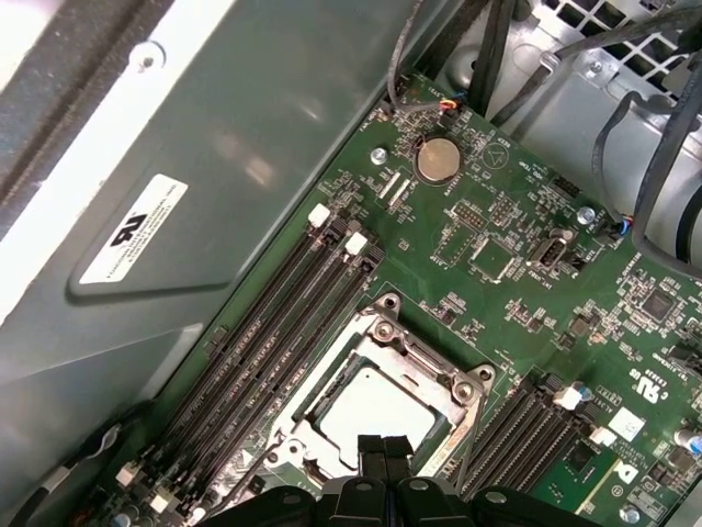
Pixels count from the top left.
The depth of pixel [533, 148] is 216 mm.
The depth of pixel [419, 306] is 205 mm.
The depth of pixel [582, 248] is 201 mm.
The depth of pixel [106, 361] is 144 mm.
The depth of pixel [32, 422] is 126 mm.
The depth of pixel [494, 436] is 200 mm.
